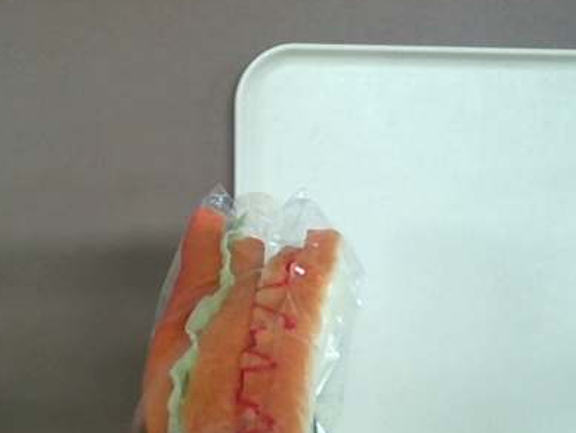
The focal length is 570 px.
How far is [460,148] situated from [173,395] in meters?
0.270

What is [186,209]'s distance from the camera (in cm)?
35.0

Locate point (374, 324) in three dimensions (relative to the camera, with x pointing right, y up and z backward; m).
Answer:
(0.054, -0.068, -0.357)

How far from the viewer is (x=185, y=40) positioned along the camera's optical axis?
34.1 cm

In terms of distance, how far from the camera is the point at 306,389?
0.127 m

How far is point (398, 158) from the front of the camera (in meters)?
0.347

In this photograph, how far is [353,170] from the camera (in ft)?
1.140

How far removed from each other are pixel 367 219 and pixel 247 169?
0.258ft

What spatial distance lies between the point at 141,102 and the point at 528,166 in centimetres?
23.5

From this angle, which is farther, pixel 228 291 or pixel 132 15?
pixel 132 15

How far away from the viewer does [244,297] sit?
0.501 feet

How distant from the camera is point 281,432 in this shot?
114 mm

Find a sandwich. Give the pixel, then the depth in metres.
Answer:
(238, 389), 0.123 metres

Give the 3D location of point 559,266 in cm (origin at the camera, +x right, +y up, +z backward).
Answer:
(16.8, -3.1, -35.6)

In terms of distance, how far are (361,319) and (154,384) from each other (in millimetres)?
240

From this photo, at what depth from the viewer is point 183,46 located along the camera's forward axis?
34.1 centimetres

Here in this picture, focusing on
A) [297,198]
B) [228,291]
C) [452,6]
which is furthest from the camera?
[452,6]

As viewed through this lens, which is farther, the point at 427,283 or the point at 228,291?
the point at 427,283
